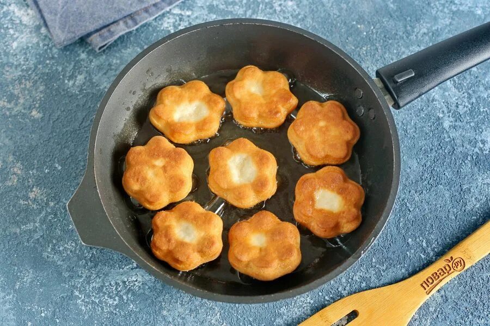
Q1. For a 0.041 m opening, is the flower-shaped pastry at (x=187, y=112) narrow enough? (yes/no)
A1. No

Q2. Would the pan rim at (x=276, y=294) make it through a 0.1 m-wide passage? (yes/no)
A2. No

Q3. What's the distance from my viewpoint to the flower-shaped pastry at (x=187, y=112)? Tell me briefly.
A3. About 0.591 m.

